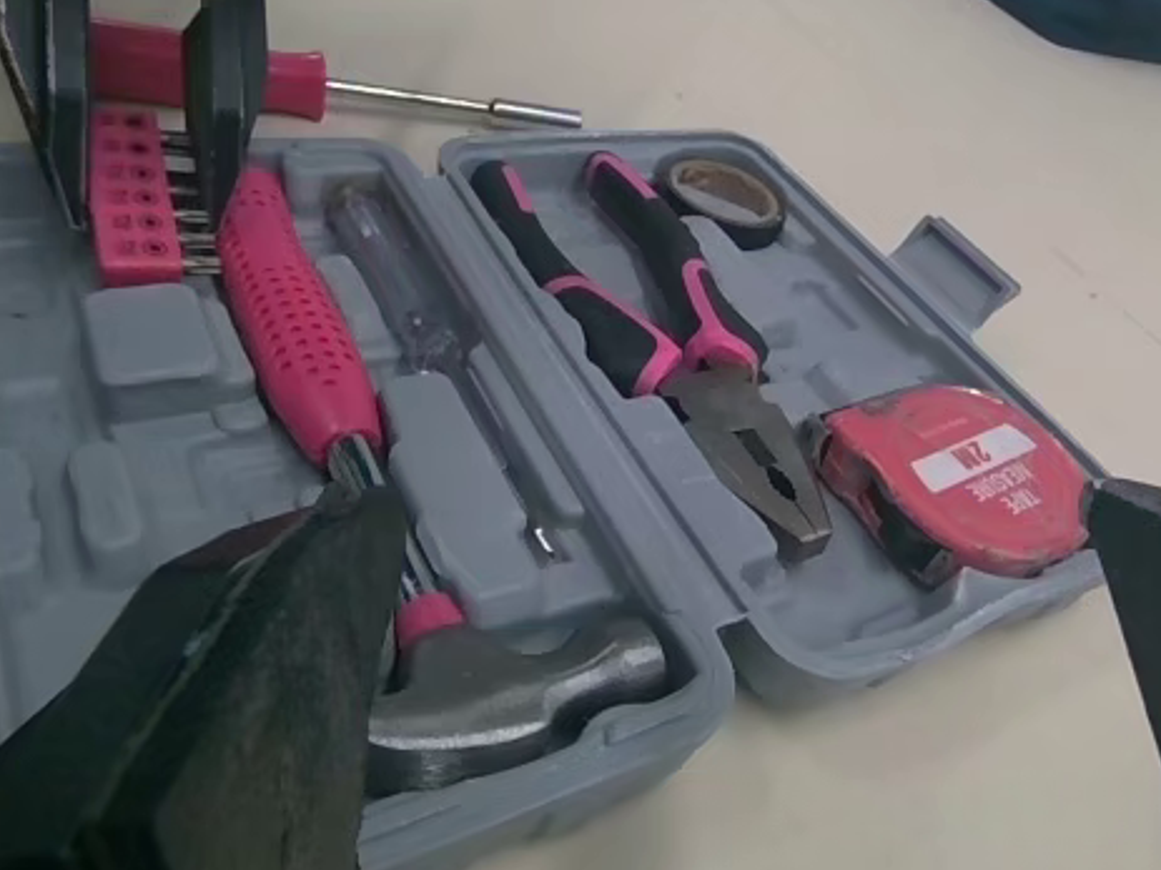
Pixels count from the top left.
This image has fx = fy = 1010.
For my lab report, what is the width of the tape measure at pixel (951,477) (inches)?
2.5 in.
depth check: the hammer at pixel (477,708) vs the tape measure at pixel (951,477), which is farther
The tape measure.
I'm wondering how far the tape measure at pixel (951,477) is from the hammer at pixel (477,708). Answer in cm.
12.4 cm.
